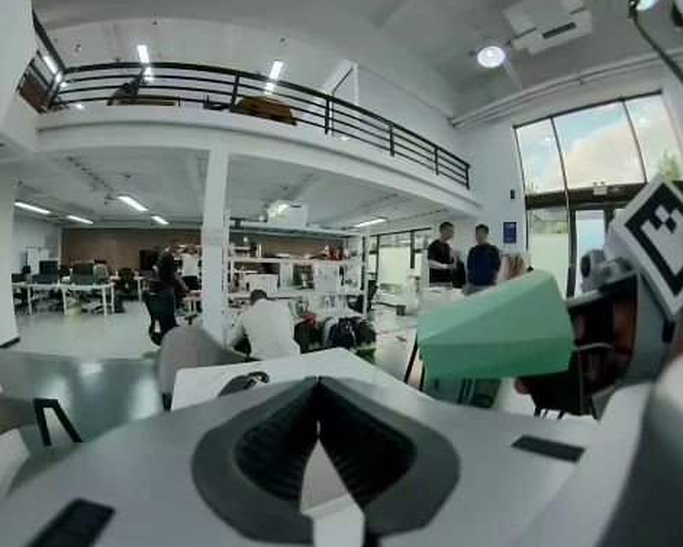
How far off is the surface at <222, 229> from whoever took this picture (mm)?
About 2096 mm.
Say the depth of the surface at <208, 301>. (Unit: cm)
The depth is 206.3 cm.
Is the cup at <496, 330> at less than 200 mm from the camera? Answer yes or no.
yes
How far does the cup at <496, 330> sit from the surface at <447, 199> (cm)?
Looks like 467.1 cm.
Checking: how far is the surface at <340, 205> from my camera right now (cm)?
489.5 cm, roughly.
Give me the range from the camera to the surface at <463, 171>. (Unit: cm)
That's 478.8 cm.
